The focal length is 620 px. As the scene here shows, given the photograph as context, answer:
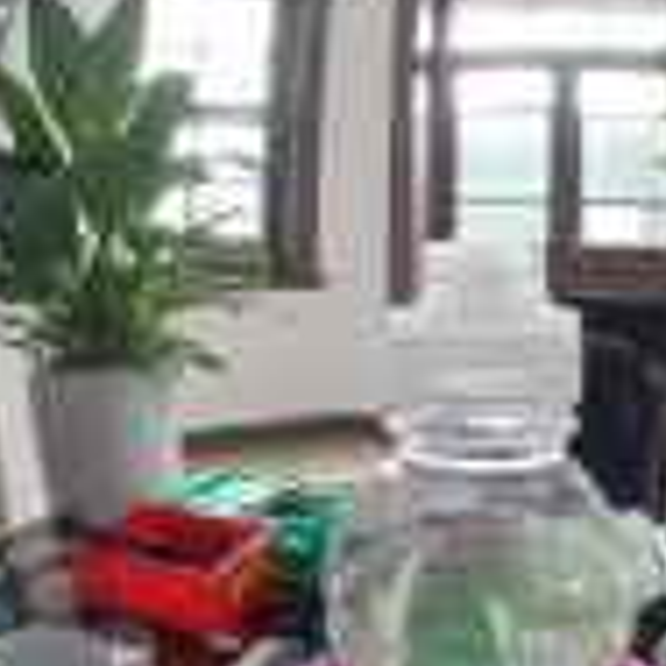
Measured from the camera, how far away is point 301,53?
3318 millimetres

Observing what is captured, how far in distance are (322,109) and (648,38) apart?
74.05 inches

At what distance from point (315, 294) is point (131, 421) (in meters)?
2.932

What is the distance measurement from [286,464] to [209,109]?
1.985m

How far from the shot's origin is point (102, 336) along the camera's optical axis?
1.811 feet

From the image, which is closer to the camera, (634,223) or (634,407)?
(634,407)

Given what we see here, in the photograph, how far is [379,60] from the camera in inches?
127.48

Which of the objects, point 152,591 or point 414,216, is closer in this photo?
point 152,591

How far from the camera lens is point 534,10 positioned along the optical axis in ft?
10.284

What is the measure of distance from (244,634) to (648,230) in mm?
3239

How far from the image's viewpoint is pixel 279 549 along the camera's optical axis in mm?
434

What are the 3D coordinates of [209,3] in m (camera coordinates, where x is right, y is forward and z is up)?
(-0.827, 3.227, 1.933)

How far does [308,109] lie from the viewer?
3.333 meters

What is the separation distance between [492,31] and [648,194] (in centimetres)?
132.4

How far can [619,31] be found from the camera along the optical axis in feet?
9.665

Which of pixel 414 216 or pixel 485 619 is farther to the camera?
pixel 414 216

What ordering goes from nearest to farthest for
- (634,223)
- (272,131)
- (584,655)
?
1. (584,655)
2. (634,223)
3. (272,131)

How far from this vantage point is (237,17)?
3335 millimetres

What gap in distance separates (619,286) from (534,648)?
132.07 inches

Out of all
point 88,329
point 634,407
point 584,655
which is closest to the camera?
point 584,655

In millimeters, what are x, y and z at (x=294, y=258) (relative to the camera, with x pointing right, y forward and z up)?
(-226, 3425, 413)

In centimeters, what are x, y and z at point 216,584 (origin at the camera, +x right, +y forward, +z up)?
(-7.8, 35.8, -15.1)

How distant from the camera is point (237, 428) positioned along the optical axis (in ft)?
11.080
